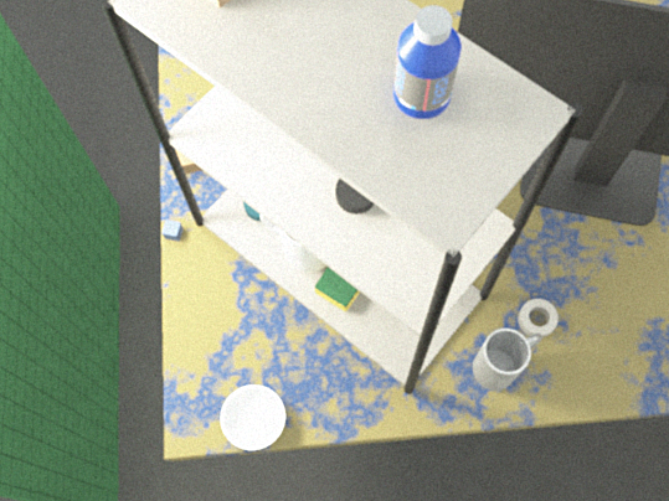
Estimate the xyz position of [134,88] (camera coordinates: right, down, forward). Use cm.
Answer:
(-59.2, -48.0, 247.5)

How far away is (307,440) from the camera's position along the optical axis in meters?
1.238

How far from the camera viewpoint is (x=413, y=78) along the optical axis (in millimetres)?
726

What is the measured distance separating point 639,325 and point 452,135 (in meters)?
0.670

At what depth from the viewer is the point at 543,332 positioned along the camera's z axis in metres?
1.272

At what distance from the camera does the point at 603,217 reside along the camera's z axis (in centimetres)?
135.2

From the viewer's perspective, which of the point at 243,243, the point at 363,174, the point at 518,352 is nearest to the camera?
the point at 363,174

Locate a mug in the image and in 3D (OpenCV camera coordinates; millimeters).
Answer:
(503, 357), at (257, 163, 1275)

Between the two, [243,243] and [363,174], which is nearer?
[363,174]

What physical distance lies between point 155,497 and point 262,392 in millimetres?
962

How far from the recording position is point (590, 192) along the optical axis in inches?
53.75

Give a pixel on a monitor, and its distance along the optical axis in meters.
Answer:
[618,84], 1.153 meters

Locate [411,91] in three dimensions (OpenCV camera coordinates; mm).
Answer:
(69, -142, 745)

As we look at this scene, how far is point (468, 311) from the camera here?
1.295 m

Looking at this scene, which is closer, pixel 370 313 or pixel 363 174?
pixel 363 174

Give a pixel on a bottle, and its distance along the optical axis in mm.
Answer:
(427, 63), 706 mm

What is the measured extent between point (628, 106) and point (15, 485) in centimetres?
114.3

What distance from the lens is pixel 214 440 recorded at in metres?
1.239

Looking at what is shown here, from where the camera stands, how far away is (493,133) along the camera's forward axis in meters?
0.778

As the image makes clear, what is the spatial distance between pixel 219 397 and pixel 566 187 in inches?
25.63

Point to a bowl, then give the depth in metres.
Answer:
[252, 417], 1.247 metres
